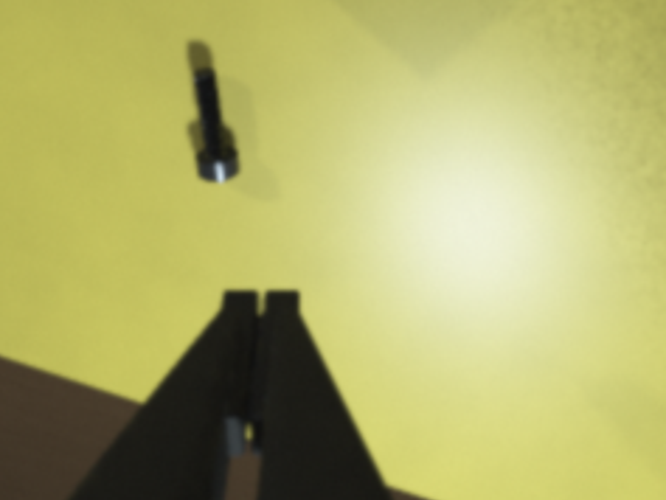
**How far is the bolt seen at (217,150) from point (524,248)?**
88 millimeters

**How far is point (473,369) from point (167,144)?**
114 millimeters

**How far is point (57,206) from point (141,375)?**
64 millimeters

